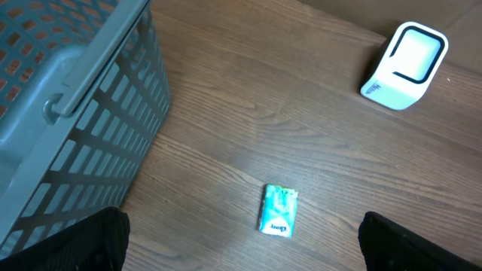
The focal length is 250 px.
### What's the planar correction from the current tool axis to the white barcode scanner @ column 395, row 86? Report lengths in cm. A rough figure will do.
The gripper should go 26 cm to the right and 3 cm down.

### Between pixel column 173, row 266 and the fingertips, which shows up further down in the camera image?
Pixel column 173, row 266 is further down in the camera image.

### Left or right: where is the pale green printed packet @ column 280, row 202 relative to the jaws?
Hmm, right.

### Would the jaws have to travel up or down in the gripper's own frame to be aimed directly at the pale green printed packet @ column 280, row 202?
Go down.

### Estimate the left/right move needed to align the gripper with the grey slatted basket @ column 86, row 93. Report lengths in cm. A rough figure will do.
I'd say 10 cm to the left.

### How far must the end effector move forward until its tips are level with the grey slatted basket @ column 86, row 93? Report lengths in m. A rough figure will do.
I'd say 0.09 m.

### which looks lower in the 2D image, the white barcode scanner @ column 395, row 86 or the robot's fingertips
In the 2D image, the robot's fingertips appear lower than the white barcode scanner @ column 395, row 86.

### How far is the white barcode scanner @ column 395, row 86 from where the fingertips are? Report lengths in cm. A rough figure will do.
Distance is 43 cm.

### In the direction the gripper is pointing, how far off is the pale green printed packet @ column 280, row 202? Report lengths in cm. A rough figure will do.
Close to 23 cm.

